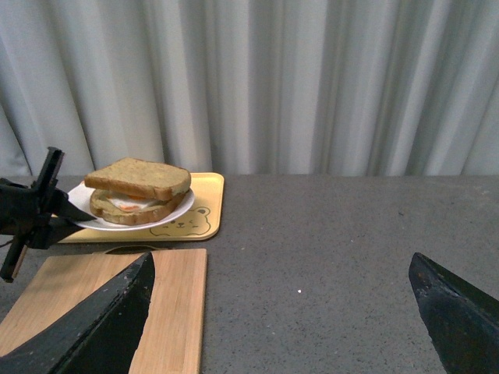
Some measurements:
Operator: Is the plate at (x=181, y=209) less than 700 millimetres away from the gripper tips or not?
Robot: yes
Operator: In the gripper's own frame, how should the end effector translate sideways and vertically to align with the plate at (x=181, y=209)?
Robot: 117 millimetres to the left, 199 millimetres down
